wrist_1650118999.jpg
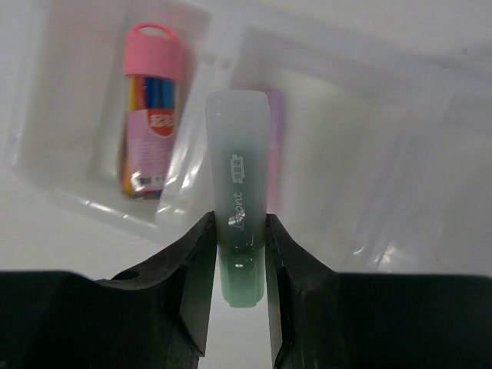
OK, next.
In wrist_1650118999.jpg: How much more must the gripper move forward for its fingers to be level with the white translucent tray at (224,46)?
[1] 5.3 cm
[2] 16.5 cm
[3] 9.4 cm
3
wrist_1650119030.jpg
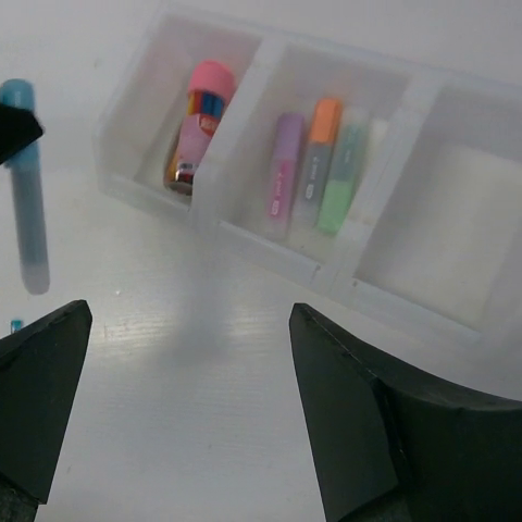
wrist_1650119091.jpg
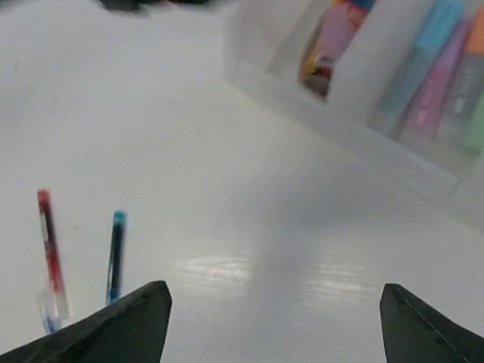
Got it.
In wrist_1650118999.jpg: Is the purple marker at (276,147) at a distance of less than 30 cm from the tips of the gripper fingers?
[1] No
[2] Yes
2
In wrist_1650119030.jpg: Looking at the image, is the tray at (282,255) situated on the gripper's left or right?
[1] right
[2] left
1
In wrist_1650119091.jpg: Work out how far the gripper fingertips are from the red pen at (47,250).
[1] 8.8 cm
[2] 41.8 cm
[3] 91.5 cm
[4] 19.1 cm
2
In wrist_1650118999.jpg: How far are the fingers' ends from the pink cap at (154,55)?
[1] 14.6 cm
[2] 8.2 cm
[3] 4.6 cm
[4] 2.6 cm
1
